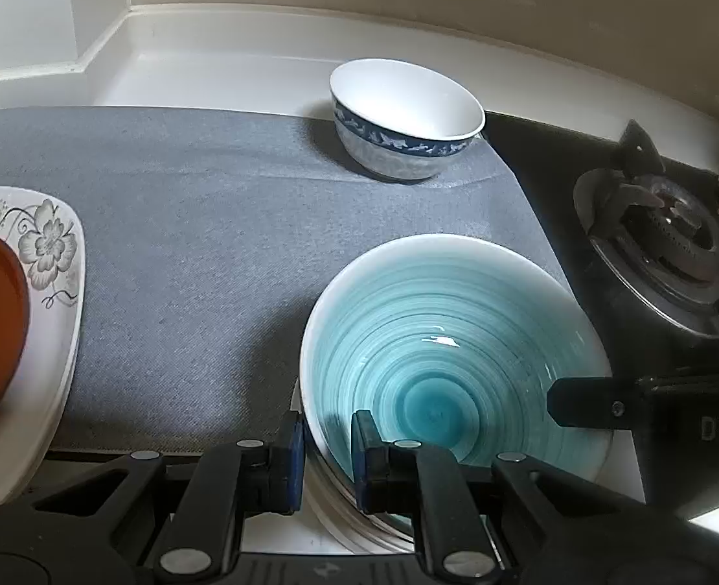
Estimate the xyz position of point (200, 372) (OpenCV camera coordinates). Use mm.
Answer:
(-80, 40, 234)

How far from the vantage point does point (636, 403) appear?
0.145 meters

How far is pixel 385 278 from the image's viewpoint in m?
0.189

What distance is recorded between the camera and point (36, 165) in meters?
0.293

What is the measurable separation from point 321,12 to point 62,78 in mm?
271

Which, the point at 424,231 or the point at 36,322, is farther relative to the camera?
the point at 424,231

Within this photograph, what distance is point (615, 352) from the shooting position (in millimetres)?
293

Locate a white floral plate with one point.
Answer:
(53, 248)

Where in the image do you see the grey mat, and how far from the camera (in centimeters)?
[190,234], 28.8 centimeters

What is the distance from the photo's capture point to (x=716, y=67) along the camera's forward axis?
1.680 feet

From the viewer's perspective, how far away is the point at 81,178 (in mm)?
298

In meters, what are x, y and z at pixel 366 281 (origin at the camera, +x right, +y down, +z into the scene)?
(0.003, -0.004, 0.185)

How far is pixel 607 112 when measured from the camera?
0.548m

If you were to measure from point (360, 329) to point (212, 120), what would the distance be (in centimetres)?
25.8

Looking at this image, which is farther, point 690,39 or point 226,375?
point 690,39

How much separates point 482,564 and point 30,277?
256mm

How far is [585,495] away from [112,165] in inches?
13.68

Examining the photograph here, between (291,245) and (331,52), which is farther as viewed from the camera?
(331,52)

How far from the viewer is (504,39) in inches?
19.48
